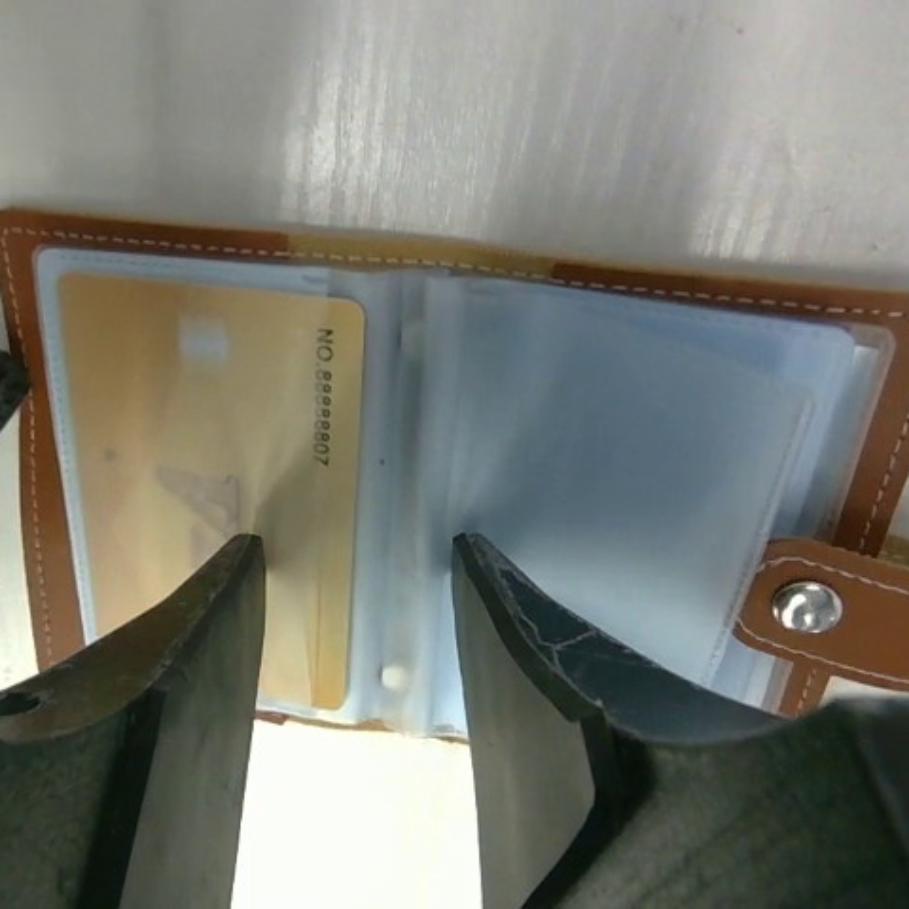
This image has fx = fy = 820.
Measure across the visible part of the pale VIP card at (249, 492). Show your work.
Actual size ≈ 5.4 cm
Opposite edges: (80, 484), (355, 498)
Size in the image = √((355 − 80)² + (498 − 484)²) = 275 px
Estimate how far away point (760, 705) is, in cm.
15.1
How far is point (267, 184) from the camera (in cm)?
13.6
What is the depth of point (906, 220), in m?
0.117
